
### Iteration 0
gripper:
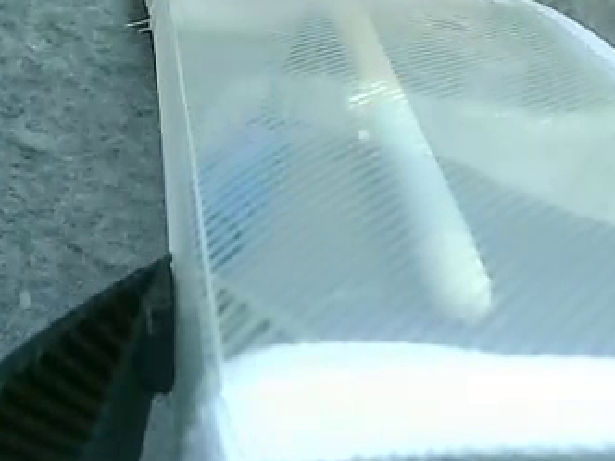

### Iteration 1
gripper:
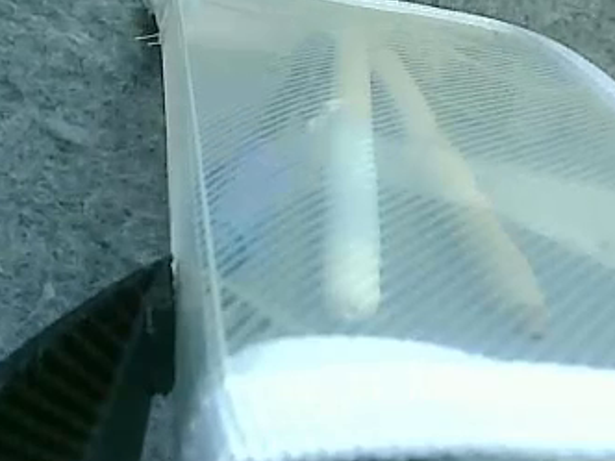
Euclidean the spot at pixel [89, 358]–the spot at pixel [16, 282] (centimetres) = 17
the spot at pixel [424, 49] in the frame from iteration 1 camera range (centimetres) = 27
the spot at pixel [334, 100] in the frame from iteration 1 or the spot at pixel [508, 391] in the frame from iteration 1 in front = spot at pixel [508, 391] in the frame from iteration 1
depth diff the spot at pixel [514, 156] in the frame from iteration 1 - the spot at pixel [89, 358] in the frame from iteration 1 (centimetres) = 13
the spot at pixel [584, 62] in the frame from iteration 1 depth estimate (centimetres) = 30
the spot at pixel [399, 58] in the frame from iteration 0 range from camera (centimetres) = 26
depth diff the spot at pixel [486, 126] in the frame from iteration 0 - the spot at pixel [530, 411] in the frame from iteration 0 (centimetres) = 14
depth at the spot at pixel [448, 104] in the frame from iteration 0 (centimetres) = 25
